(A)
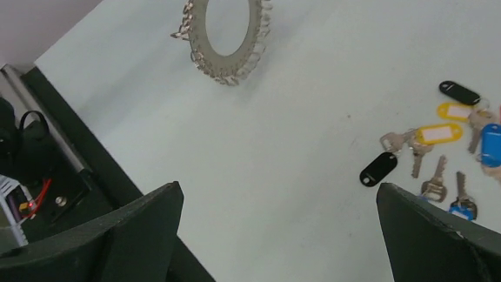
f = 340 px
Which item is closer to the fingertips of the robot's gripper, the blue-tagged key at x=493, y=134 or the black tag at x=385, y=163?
the black tag
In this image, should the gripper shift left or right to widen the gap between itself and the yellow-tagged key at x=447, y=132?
left
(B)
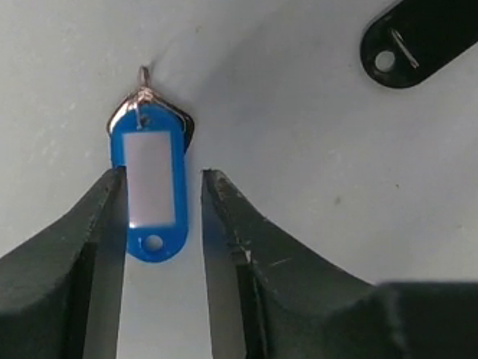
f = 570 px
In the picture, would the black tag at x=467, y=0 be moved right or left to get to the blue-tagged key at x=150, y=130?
left
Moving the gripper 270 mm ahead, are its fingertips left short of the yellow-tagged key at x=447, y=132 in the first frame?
no
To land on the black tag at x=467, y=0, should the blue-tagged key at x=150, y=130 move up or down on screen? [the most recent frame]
up
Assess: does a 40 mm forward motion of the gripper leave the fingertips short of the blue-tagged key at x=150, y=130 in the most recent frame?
no
